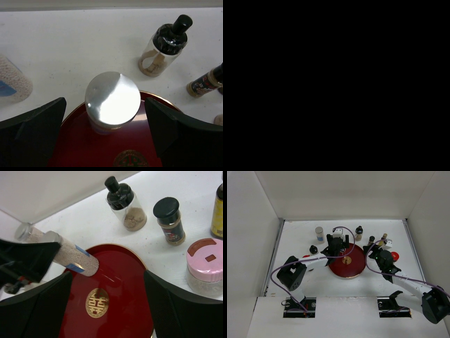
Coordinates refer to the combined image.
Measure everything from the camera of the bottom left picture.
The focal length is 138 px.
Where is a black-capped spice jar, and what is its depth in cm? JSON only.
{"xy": [170, 221], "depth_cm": 22.8}
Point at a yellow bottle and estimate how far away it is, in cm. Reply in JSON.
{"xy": [217, 213], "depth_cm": 20.6}
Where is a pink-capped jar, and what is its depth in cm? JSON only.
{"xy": [206, 264], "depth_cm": 15.6}
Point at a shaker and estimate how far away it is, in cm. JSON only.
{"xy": [72, 257], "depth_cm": 30.4}
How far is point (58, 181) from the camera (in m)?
0.553
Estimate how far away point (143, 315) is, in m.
0.267
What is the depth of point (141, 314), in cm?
26.9
